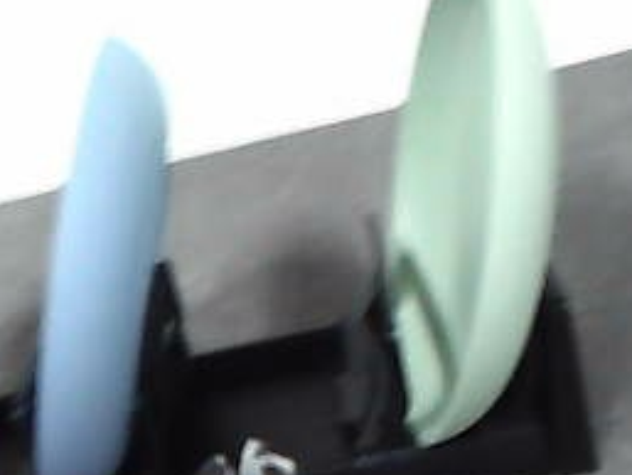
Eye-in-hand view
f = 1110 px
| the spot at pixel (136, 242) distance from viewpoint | 38.2 cm |
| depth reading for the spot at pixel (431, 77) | 51.1 cm |
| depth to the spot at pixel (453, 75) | 49.4 cm |
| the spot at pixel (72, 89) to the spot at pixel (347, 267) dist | 29.1 cm |
